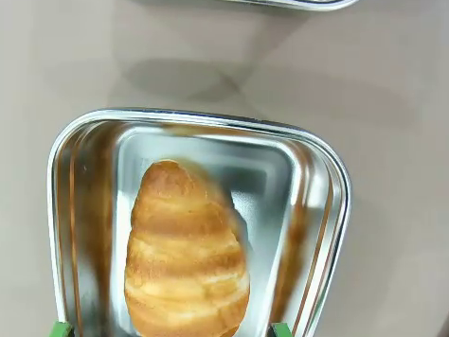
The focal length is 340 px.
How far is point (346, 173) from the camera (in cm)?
11.4
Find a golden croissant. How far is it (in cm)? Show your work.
Location: (187, 269)
Opposite edges: (124, 274), (248, 274)
Size in pixels = 248 - 124 = 124 px
Physical size ~ 6.5 cm
Distance from the camera = focal length * physical size / size in pixels = 340 * 6.5 / 124 = 17.8 cm
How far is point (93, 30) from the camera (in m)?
0.163
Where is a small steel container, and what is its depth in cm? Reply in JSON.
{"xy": [65, 173], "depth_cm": 14.8}
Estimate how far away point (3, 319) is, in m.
0.264
